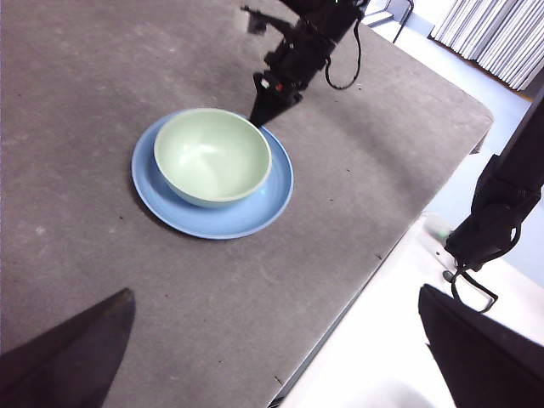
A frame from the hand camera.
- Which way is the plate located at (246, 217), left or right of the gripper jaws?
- From what I can see, left.
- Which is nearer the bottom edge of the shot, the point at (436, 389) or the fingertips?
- The point at (436, 389) is nearer the bottom of the shot than the fingertips.
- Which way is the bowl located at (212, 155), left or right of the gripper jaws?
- From what I can see, left.
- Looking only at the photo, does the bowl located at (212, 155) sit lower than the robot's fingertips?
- No.
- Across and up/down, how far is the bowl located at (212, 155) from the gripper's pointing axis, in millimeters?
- In the end effector's frame, pointing the fingers straight at the bowl located at (212, 155) calls for a shift of 90 mm to the left and 49 mm down.
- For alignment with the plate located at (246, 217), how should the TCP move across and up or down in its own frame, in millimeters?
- It's 41 mm to the left and 116 mm down.
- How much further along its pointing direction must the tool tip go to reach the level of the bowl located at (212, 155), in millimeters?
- It's 406 mm.
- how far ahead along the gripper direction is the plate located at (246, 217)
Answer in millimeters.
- Looks like 348 mm.
